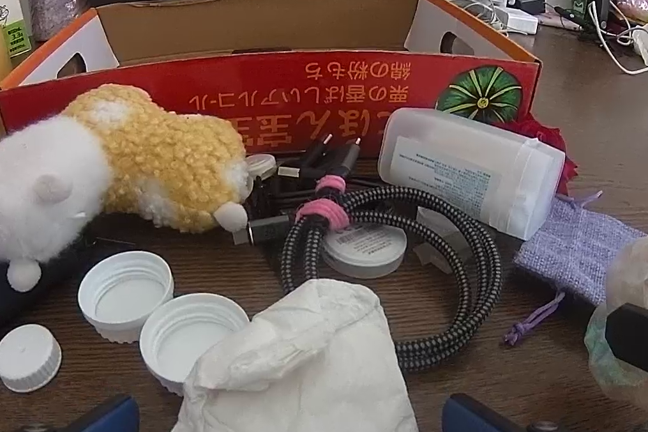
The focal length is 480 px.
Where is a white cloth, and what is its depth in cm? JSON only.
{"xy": [295, 429], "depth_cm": 14.0}
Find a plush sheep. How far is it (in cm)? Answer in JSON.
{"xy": [115, 153], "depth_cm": 19.5}
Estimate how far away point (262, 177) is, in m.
0.252
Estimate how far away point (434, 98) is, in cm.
25.9
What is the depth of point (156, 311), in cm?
17.9
